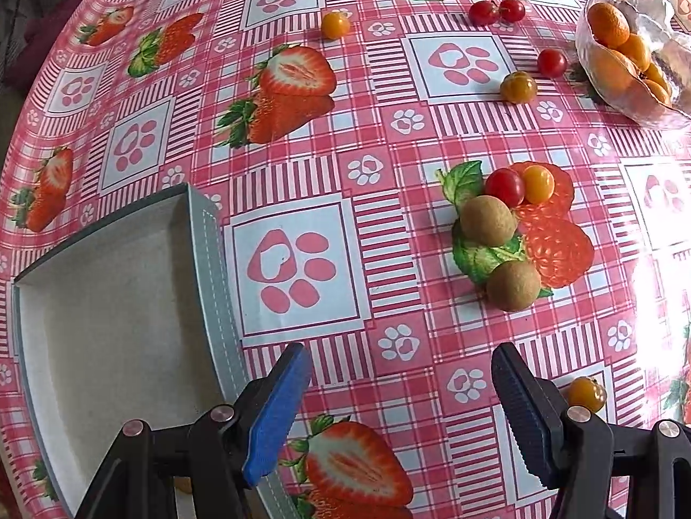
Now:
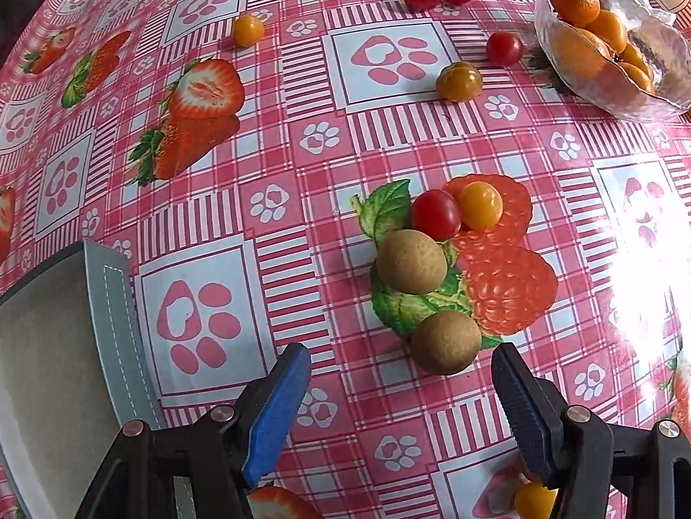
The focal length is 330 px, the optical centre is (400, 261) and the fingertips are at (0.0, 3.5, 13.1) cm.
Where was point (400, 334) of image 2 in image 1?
[475, 280]
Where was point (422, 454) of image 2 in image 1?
[487, 387]
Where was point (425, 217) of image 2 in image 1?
[497, 189]
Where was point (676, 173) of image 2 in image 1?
[689, 175]
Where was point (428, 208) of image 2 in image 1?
[499, 182]
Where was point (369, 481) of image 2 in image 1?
[439, 413]
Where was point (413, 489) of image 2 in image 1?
[476, 422]
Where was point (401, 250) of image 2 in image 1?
[483, 209]
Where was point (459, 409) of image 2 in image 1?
[518, 347]
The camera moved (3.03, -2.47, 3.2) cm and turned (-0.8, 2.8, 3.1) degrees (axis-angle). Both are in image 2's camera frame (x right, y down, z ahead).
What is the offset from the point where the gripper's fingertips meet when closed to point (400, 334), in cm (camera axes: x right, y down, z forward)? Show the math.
In image 1: (475, 280)
Lens distortion: small
With the camera's turn undone = (475, 280) rotated by (0.8, -2.8, -3.1) degrees = (459, 272)
Shift in y = 272 - 334 = -62 px
Pixels from centre = 272 - 261 = 11 px
Depth = (focal length · move down - pixels from centre · move ahead) / shift = (330 · (-2.47) - 11 · 3.2) / (-62) = (-815.1 - 35.2) / (-62) = -850.3 / (-62) = 13.7 cm
Right of the camera = (x - centre x) · depth / focal length = (400 - 400) · 13.7 / 330 = 0.0 cm
Down from the camera = (y - centre y) · depth / focal length = (334 - 261) · 13.7 / 330 = 3.0 cm
From the fingertips = (right, down, depth) - fingertips = (0.0, 3.0, 13.7) - (0.0, 3.5, 13.1) = (0.0, -0.5, 0.6) cm
Between the fingers? maybe
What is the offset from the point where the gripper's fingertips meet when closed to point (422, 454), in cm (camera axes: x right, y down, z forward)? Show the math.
In image 1: (487, 387)
Lens distortion: too large to triangulate
Depth ≈ 12.7 cm
Right of the camera ≈ 1.0 cm
Down from the camera ≈ 8.5 cm
From the fingertips = (right, down, depth) - fingertips = (1.0, 8.5, 12.7) - (0.0, 3.5, 13.1) = (1.0, 5.0, -0.4) cm
Between the fingers? no
